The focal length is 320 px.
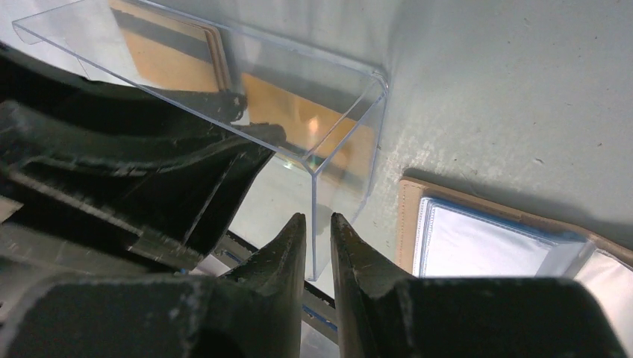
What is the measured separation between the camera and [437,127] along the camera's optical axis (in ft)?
0.46

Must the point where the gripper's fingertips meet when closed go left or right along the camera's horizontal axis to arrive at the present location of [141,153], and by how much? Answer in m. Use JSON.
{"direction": "left", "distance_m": 0.062}

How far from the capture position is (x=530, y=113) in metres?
0.12

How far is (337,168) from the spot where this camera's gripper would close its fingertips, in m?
0.05

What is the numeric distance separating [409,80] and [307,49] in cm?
5.1

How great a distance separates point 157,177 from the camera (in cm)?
12.7

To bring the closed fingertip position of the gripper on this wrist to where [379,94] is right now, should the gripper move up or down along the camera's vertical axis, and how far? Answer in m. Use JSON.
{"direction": "up", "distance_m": 0.056}

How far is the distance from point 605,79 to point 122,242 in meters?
0.17

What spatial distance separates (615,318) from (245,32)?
0.22 metres

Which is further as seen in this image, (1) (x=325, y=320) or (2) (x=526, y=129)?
(1) (x=325, y=320)

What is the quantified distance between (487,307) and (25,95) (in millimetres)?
158

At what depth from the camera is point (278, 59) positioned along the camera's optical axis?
0.17 metres

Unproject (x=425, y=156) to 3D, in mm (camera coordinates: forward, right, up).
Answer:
(156, 52, 12)

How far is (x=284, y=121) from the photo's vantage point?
0.19 m

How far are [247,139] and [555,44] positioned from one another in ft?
0.41

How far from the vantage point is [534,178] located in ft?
0.43

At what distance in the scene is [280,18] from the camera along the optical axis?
0.15 metres

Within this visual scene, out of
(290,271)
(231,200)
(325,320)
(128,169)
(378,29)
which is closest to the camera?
(290,271)

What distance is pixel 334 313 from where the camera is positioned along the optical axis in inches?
15.20

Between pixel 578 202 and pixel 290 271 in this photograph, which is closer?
pixel 290 271

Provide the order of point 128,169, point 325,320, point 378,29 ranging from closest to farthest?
point 128,169 < point 378,29 < point 325,320

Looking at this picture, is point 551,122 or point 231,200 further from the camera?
point 231,200

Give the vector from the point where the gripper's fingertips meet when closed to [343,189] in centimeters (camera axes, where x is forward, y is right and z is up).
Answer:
(5.7, 1.6, 1.2)

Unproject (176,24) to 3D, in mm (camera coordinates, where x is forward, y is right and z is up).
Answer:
(192, -86, 95)

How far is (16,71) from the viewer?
113mm

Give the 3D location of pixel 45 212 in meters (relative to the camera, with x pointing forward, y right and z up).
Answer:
(0.096, -0.083, -0.010)

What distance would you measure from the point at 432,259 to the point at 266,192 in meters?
0.15
